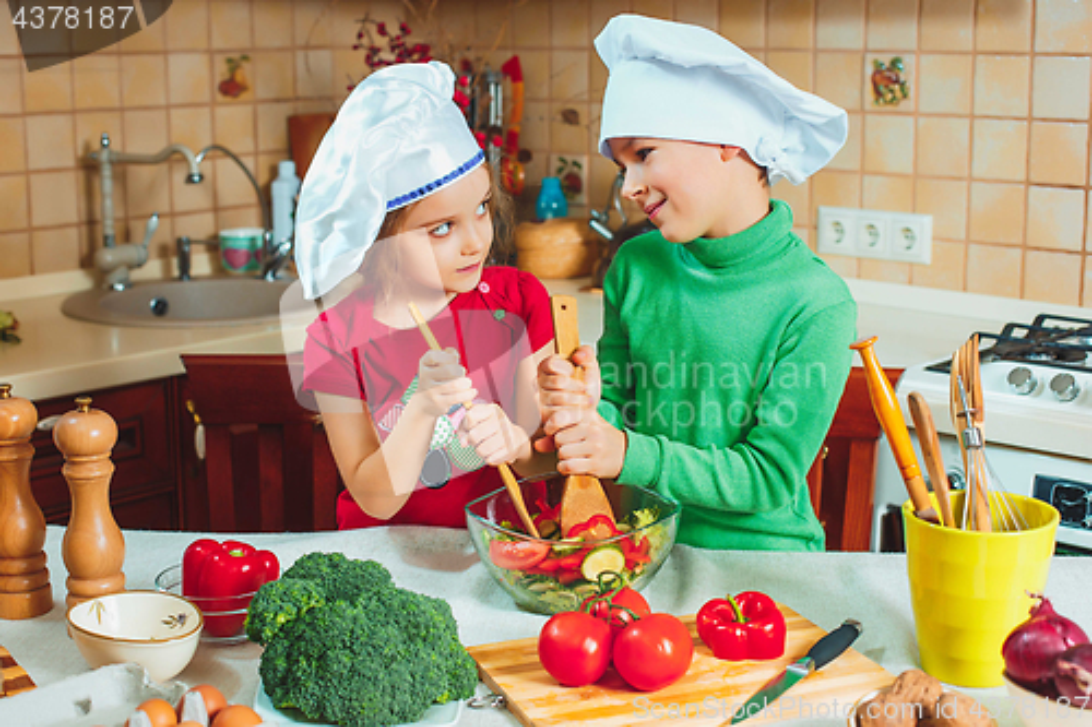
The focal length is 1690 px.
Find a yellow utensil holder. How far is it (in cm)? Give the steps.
Pixel: (975, 588)
Endpoints: (938, 677), (1012, 496)
Size in the image = √((1012 − 938)² + (677 − 496)²) = 196 px
True size ≈ 18.5 cm
Depth = focal length × true size ÷ size in the image = 1690 × 18.5 ÷ 196 = 159.5 cm
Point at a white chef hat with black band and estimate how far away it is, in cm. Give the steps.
Pixel: (710, 97)
Endpoints: (599, 55), (841, 145)
Size in the image = √((841 − 599)² + (145 − 55)²) = 258 px
True size ≈ 28.7 cm
Depth = focal length × true size ÷ size in the image = 1690 × 28.7 ÷ 258 = 188.0 cm
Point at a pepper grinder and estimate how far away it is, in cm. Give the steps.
Pixel: (90, 505)
Endpoints: (84, 398), (95, 597)
Size in the image = √((95 − 84)² + (597 − 398)²) = 199 px
True size ≈ 20.2 cm
Depth = focal length × true size ÷ size in the image = 1690 × 20.2 ÷ 199 = 171.5 cm
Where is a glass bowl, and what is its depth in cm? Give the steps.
Pixel: (568, 557)
Endpoints: (475, 549), (673, 538)
Size in the image = √((673 − 475)² + (549 − 538)²) = 198 px
True size ≈ 20.5 cm
Depth = focal length × true size ÷ size in the image = 1690 × 20.5 ÷ 198 = 175.0 cm
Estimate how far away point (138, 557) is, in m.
1.911
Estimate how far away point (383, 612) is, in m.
1.554
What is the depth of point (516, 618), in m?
1.758
